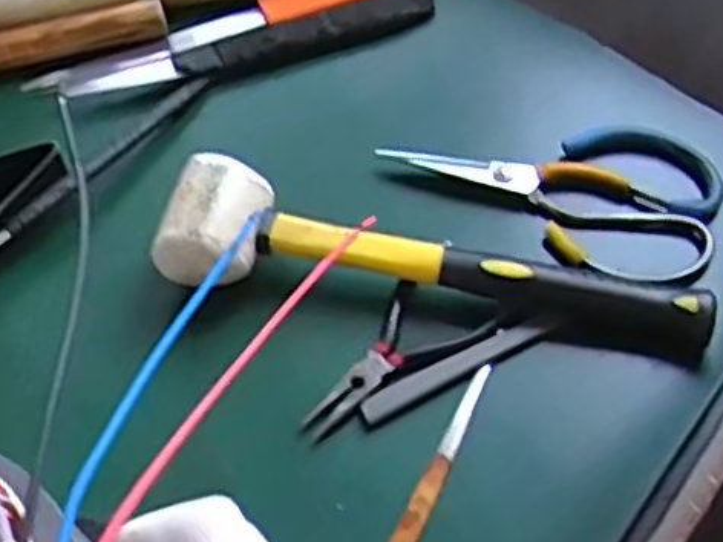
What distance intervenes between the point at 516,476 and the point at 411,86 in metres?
0.264

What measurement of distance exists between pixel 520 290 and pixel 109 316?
0.737 ft

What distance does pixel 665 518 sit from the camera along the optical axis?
44.6 cm

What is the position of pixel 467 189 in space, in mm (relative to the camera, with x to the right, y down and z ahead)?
(62, -47, 541)

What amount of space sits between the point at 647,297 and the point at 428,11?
10.04 inches

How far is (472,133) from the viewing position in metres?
0.600

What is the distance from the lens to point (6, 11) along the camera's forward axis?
61.0cm

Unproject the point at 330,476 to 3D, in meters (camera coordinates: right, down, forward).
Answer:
(-0.015, 0.097, 0.449)

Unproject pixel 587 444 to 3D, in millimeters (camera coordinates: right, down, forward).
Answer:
(113, 87, 465)

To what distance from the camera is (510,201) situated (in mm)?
537

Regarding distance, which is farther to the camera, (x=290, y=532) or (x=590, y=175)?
(x=590, y=175)

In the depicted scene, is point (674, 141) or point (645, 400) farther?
point (674, 141)

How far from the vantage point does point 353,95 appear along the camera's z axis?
0.603 m

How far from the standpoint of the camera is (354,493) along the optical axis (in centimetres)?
44.6

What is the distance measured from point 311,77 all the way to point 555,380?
252 mm

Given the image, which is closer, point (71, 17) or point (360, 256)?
point (360, 256)

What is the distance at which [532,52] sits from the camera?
579 mm

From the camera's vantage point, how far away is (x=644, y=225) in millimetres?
532

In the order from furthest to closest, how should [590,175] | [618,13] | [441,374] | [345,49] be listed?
[618,13] → [345,49] → [590,175] → [441,374]

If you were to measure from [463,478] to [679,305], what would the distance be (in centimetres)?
14.0

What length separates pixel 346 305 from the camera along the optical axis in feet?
1.597

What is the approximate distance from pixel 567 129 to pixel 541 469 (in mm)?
233

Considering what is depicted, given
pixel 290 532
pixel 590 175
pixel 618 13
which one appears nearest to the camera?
pixel 290 532
